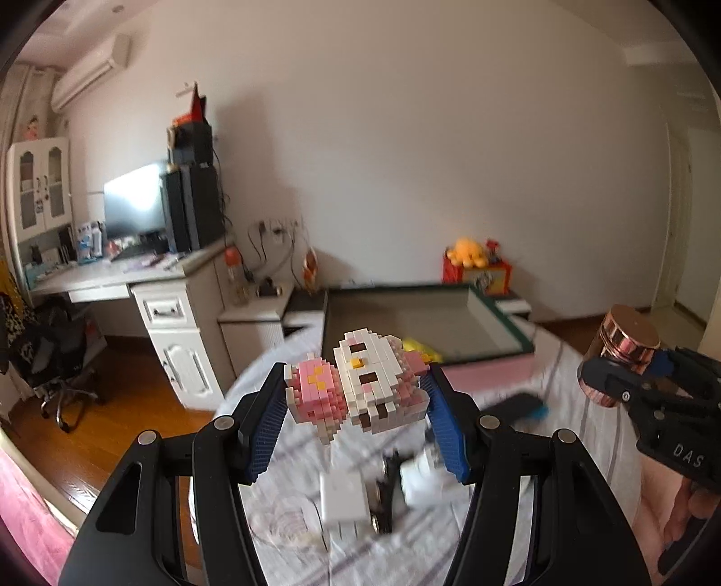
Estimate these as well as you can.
Query: How far from the camera would you say the point at (x=350, y=310) is?
Result: about 51.2 cm
Query: So how far away from us is the point at (x=156, y=151) in this picture?
Result: about 111.5 cm
Query: Depth reading at the point at (x=504, y=252)?
Result: about 142.8 cm
Query: distance from camera to the point at (x=519, y=413)?
Result: about 24.5 cm
